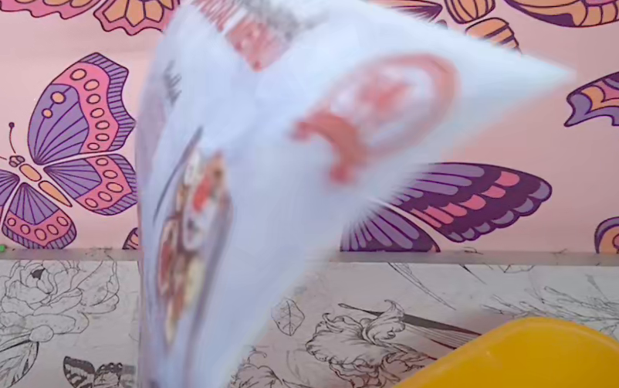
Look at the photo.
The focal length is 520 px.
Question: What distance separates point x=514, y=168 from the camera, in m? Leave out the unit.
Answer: 0.577

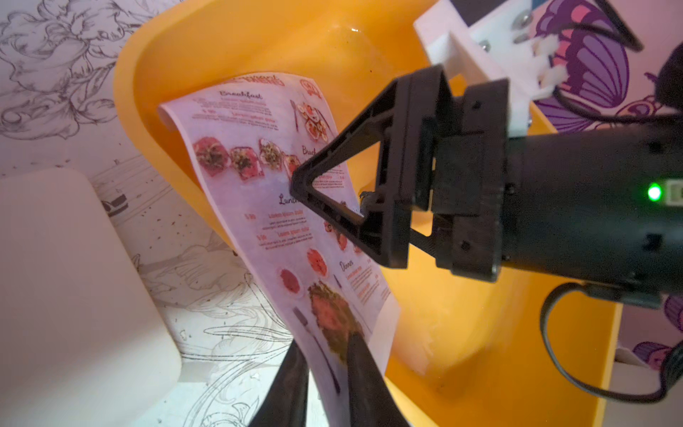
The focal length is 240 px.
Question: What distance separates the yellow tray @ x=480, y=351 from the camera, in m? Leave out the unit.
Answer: 0.218

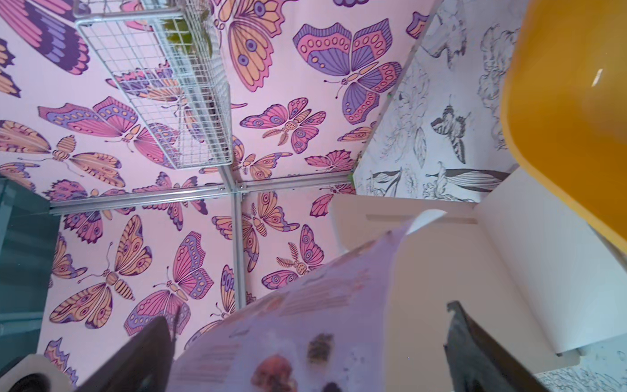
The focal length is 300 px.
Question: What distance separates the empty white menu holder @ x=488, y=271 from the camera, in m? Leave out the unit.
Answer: 0.332

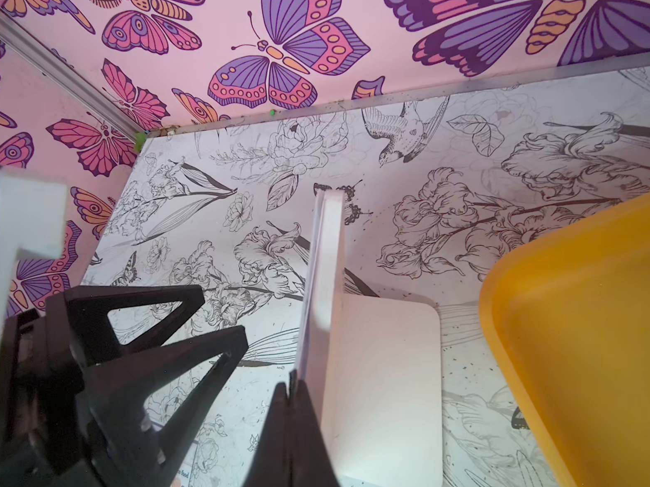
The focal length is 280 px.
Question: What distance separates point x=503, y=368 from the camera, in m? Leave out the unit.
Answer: 0.203

